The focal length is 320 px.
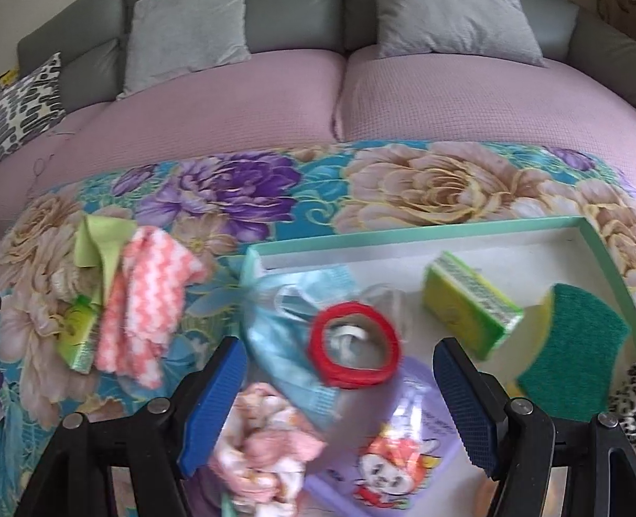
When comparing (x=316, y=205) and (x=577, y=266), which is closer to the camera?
(x=577, y=266)

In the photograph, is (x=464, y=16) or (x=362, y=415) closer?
(x=362, y=415)

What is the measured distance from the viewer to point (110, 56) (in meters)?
0.809

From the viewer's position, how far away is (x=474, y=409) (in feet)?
0.225

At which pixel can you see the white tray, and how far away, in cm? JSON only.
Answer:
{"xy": [549, 257], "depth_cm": 22.2}

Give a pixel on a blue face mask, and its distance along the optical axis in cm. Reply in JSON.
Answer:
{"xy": [289, 321], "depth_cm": 18.9}

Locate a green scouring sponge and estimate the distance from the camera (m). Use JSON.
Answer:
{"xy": [576, 357], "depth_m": 0.144}

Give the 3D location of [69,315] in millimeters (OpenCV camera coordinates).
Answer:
(-233, 53, 231)

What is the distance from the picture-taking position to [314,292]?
0.221 meters

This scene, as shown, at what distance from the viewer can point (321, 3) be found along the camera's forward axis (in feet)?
2.275

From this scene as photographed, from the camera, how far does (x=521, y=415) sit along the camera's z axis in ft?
0.199

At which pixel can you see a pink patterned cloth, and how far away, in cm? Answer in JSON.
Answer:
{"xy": [262, 451], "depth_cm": 13.5}

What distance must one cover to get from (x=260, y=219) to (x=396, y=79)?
39.0 cm

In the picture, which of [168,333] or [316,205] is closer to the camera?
[168,333]

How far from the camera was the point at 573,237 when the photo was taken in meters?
0.220

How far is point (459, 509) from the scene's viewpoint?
13.2 centimetres

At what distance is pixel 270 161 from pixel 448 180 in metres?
0.202

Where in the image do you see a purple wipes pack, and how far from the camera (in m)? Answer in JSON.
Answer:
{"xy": [383, 456], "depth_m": 0.145}

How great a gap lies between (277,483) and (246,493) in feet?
0.060

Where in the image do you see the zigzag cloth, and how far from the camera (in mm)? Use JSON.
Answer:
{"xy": [143, 304], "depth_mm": 214}

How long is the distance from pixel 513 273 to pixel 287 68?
2.020 ft

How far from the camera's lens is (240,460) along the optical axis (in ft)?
0.435

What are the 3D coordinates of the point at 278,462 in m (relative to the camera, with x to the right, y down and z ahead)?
(-0.020, 0.099, 0.134)
